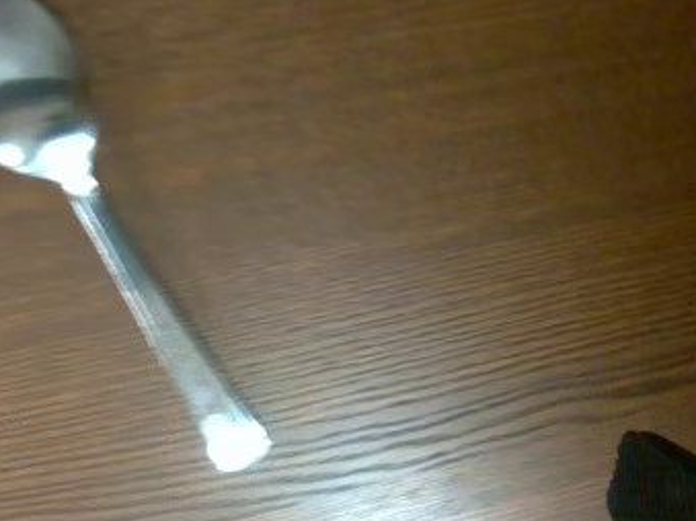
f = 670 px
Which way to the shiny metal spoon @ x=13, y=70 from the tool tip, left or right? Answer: Left
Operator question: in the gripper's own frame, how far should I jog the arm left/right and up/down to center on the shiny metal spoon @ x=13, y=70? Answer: 89 mm left and 26 mm up
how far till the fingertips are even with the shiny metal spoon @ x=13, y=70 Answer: 142 mm
